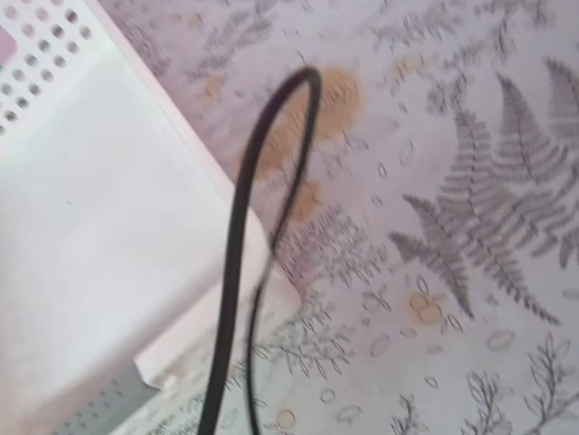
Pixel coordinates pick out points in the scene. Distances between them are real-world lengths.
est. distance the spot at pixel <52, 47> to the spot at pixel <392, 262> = 29 cm
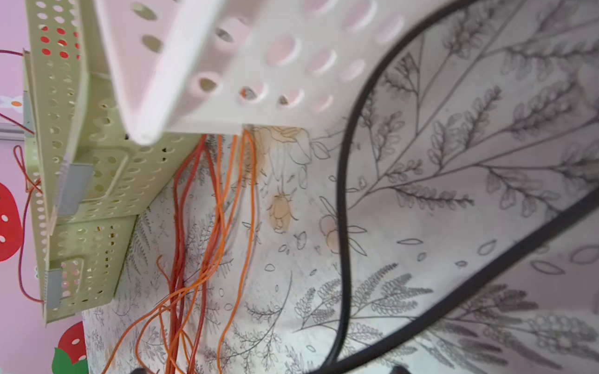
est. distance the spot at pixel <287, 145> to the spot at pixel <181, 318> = 18 cm
